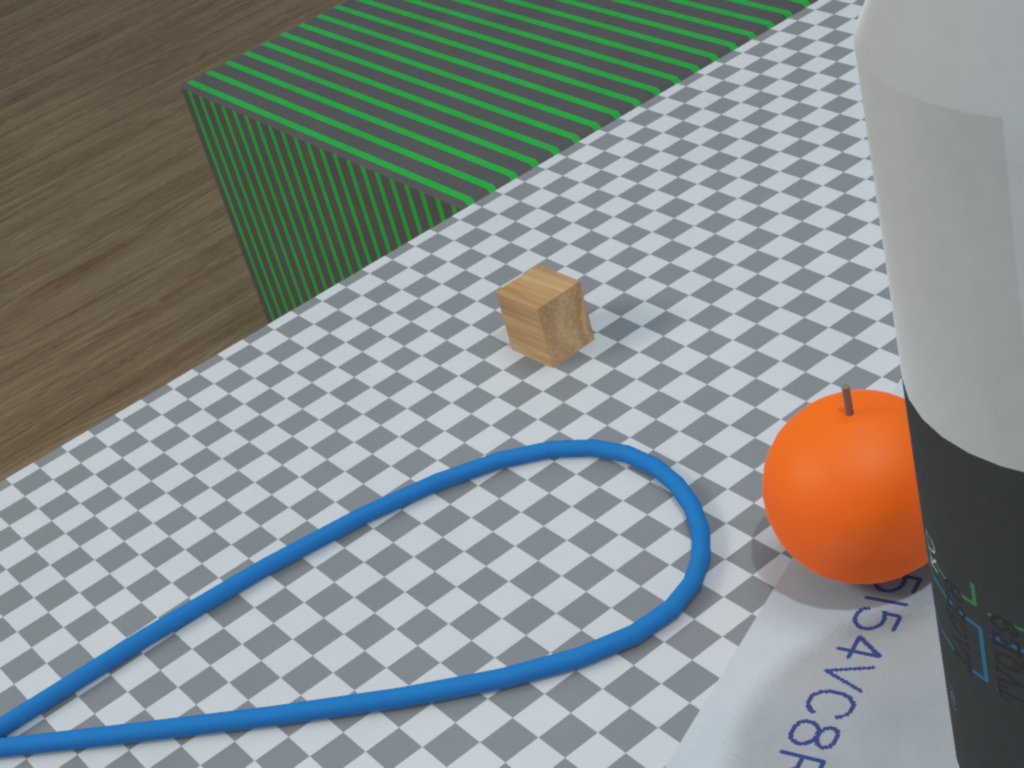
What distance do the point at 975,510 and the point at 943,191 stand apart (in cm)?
7.4

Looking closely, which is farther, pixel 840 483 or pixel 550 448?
pixel 550 448

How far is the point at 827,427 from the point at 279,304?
1.510 m

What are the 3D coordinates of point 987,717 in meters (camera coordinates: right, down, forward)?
(0.105, 0.074, 0.401)

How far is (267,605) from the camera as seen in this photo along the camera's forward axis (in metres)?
0.623

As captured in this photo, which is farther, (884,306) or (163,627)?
(884,306)

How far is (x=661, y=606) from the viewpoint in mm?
565

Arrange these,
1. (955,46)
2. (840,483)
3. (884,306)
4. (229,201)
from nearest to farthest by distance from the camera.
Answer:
1. (955,46)
2. (840,483)
3. (884,306)
4. (229,201)

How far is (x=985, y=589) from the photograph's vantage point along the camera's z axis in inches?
14.74

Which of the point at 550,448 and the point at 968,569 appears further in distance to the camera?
the point at 550,448

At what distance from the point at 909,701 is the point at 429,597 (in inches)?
6.62

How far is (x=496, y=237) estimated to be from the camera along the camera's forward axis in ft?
2.621

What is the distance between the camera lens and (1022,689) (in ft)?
1.257

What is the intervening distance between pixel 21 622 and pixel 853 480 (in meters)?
0.307

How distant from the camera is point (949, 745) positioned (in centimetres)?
49.9

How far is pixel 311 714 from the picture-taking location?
56.6 centimetres

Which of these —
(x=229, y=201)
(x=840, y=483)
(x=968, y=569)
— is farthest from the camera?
(x=229, y=201)

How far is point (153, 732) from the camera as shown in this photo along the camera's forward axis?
1.888ft

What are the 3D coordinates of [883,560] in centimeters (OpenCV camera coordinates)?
(10.9, 5.2, 53.3)

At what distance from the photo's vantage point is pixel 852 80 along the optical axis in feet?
2.760

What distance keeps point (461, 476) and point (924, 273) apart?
0.331m

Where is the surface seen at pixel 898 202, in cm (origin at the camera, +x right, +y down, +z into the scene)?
(7.2, -3.4, 33.7)

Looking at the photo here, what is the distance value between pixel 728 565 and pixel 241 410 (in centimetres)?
23.7
